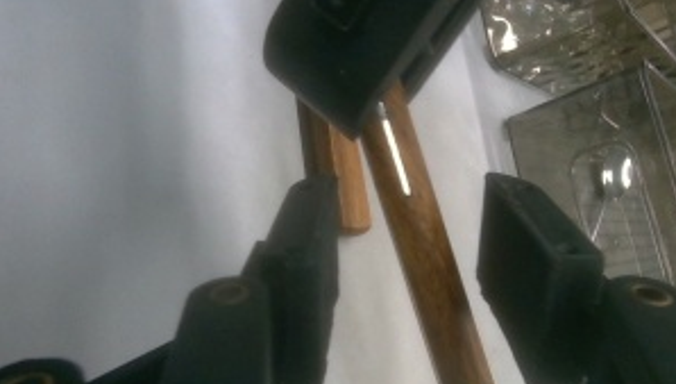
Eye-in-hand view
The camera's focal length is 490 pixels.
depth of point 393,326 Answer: About 6.9 in.
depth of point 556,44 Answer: About 10.1 in.
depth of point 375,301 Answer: About 6.7 in.
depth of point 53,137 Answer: About 4.5 in.
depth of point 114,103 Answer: About 5.0 in.
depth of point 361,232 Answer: About 6.7 in.
